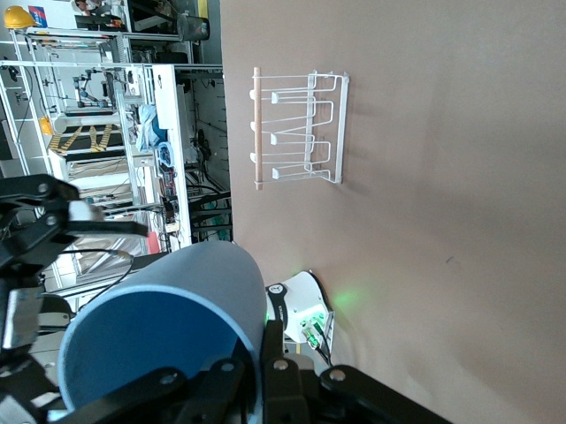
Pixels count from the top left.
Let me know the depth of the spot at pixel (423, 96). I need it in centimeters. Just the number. 53.7
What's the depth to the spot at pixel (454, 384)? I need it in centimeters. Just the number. 59.6
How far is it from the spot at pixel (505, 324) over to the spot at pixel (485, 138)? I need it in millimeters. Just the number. 271
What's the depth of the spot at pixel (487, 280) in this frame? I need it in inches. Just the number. 19.8
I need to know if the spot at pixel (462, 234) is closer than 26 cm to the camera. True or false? false
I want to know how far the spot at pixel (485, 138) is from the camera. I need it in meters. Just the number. 0.465
